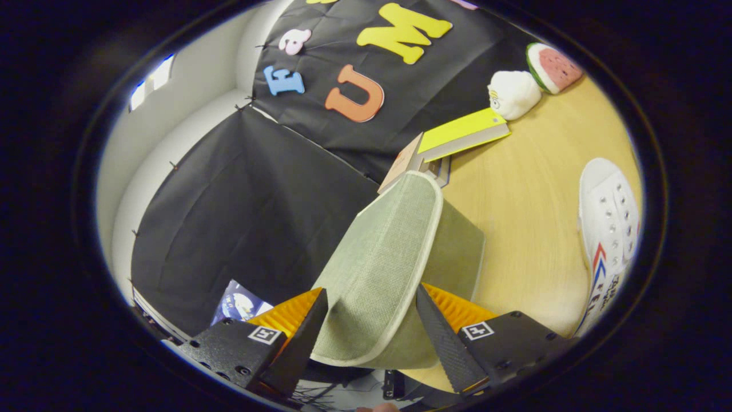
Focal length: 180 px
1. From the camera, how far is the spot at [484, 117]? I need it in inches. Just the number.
15.6
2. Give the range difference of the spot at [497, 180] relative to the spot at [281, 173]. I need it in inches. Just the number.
-25.7
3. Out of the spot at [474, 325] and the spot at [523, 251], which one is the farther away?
spot at [523, 251]
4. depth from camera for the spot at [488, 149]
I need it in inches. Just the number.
15.9
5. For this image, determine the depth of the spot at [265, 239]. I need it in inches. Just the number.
35.1
